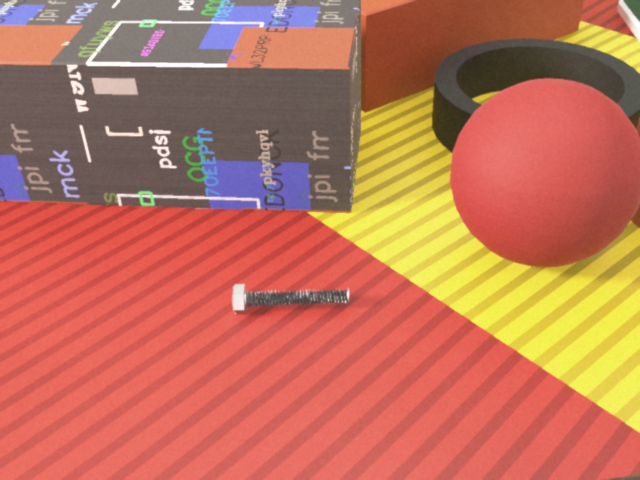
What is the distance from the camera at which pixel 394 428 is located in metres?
0.23

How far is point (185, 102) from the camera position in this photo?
0.29 m

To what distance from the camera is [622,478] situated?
0.18 meters

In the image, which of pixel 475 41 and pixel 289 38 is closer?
pixel 289 38

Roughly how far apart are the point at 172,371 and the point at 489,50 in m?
0.23

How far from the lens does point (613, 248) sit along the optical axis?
29.0 cm

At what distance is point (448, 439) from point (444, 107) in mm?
171

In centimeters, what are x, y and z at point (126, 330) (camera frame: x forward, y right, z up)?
(26.3, -6.7, -3.1)

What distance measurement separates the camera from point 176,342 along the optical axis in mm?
258

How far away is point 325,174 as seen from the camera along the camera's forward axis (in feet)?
0.99

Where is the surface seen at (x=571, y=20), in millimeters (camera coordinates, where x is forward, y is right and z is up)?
(445, 147, 129)

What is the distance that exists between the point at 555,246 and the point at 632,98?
12.2 cm

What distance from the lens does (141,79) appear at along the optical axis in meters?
0.28

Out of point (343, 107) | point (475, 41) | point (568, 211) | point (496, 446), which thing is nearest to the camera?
point (496, 446)

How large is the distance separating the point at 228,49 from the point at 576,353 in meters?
0.17

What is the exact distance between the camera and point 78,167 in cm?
31.3

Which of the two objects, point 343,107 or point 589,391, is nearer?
point 589,391
